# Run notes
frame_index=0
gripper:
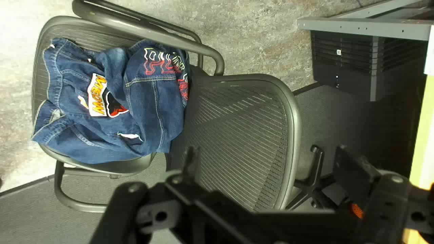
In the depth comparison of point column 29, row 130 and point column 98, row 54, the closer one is point column 98, row 54.
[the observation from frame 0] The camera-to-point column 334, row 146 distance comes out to 185.1 cm.
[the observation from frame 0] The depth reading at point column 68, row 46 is 71.8 cm.
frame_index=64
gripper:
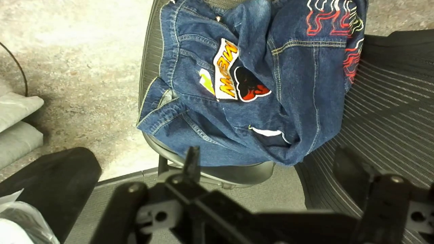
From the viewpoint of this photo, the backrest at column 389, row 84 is 44.0 cm away.
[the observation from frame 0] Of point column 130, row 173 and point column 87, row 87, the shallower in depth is point column 87, row 87.
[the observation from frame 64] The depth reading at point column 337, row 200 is 49.5 cm.
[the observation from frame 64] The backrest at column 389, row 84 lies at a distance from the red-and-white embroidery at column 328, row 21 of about 15.6 cm.
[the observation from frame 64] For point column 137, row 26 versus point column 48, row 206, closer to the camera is point column 48, row 206.
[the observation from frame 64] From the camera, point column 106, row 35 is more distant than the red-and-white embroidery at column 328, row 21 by 58.7 cm.
